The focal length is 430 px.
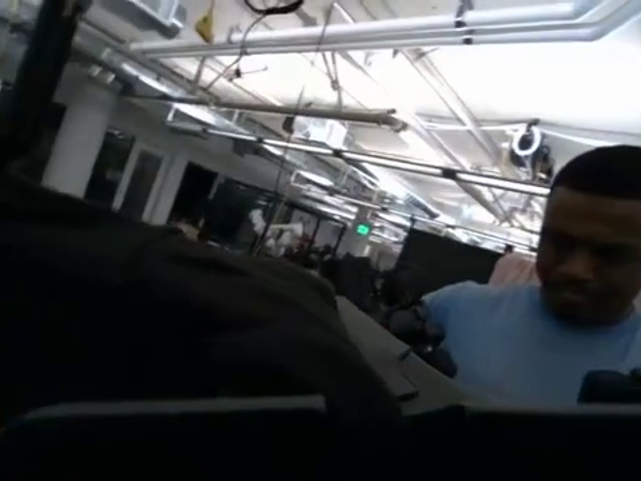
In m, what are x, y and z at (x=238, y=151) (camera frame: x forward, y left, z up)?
(3.034, 0.584, 0.627)

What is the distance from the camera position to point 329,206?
3.132 m

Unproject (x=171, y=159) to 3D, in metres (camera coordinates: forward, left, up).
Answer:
(2.956, 1.039, 0.562)

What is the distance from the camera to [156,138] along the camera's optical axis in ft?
9.623

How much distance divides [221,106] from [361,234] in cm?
133.4

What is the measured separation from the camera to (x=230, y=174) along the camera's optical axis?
9.956ft

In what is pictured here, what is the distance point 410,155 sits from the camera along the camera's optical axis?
2978 millimetres

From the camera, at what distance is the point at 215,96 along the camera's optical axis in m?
2.976

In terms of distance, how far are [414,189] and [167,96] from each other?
183.7cm

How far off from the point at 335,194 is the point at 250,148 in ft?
2.269

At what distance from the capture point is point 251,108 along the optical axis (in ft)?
9.806

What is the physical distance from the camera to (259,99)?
3.005 metres

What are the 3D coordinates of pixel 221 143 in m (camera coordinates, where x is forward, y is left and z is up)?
(3.011, 0.703, 0.680)

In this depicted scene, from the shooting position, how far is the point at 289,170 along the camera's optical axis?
3.101m

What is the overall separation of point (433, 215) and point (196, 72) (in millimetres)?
1937

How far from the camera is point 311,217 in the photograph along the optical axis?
3.093 metres

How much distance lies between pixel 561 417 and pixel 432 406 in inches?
0.92
